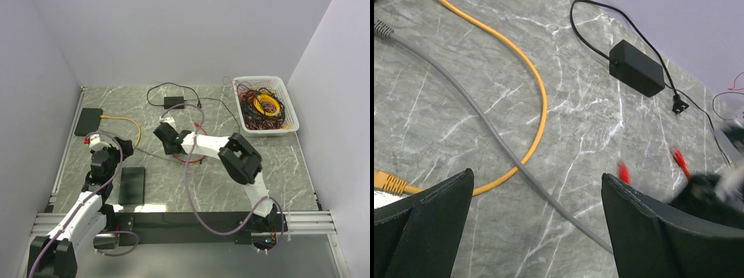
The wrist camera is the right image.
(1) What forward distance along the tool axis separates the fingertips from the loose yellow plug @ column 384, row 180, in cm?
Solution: 2
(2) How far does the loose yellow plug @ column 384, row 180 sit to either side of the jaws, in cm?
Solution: left by 13
